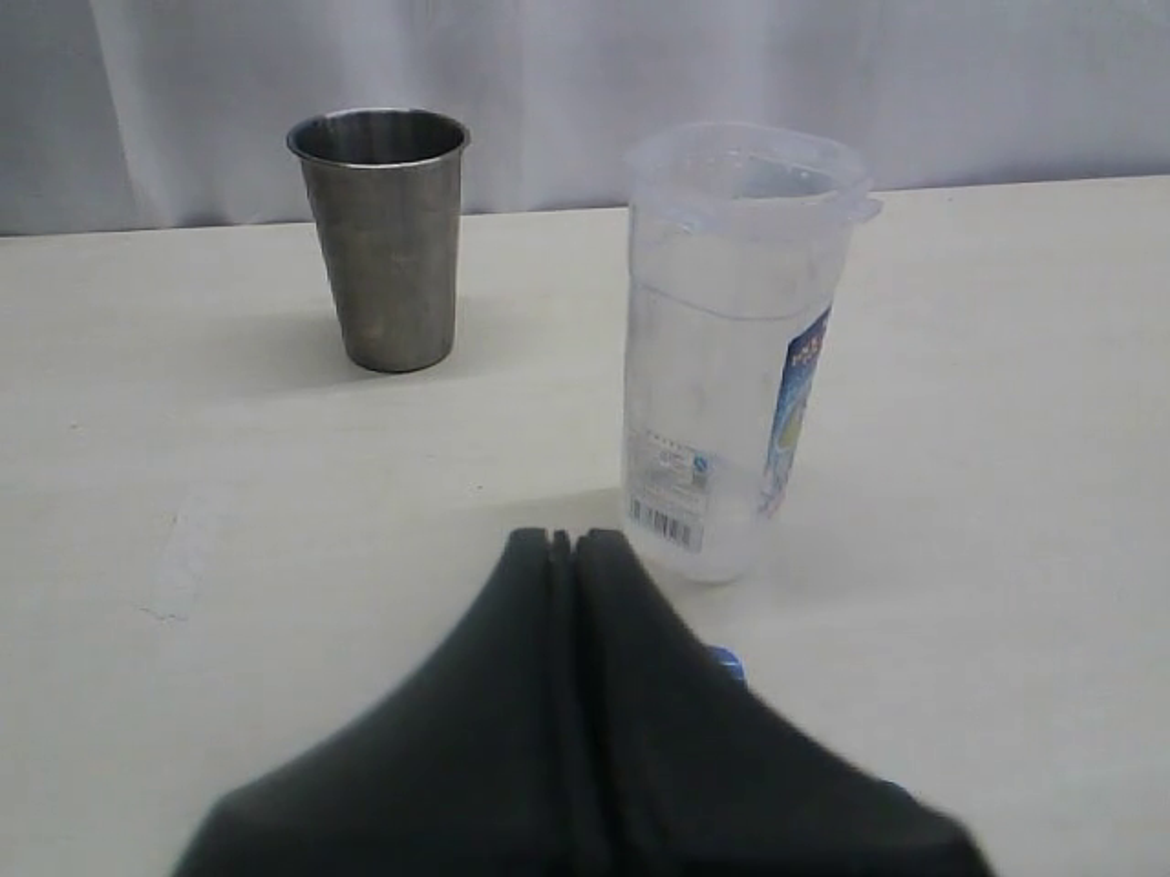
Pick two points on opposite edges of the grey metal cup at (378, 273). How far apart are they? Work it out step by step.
Real size ≈ 14.0 cm
Edge pixels: (378, 110), (378, 369)
Size in the image = 369 - 110 = 259 px
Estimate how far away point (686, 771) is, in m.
0.062
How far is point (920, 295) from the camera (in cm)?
59.0
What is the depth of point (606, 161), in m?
0.685
